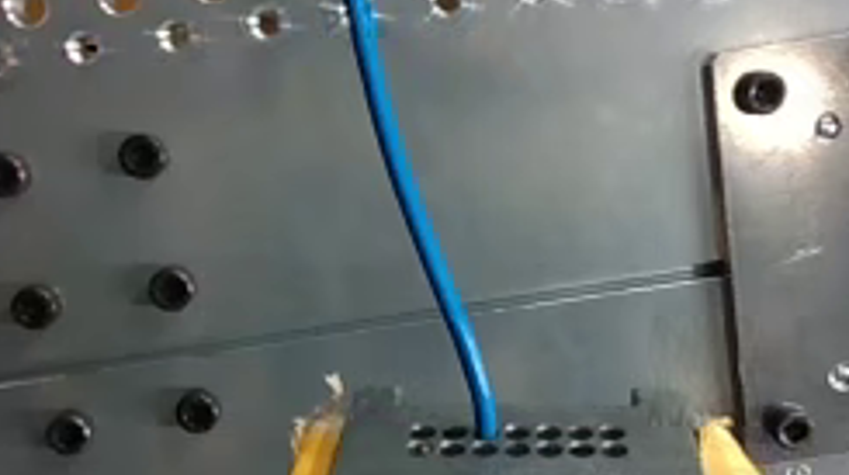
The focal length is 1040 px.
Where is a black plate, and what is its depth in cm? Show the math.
Position in the image: (829, 237)
Edges: (814, 37), (847, 448)
Size in pixels = sqrt((847 - 814)^2 + (448 - 37)^2) = 412 px
Actual size: about 9.9 cm
Distance = focal length * actual size / size in pixels = 1040 * 9.9 / 412 = 25.0 cm
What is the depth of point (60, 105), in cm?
23.1
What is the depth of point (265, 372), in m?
0.248
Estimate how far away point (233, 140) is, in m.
0.235
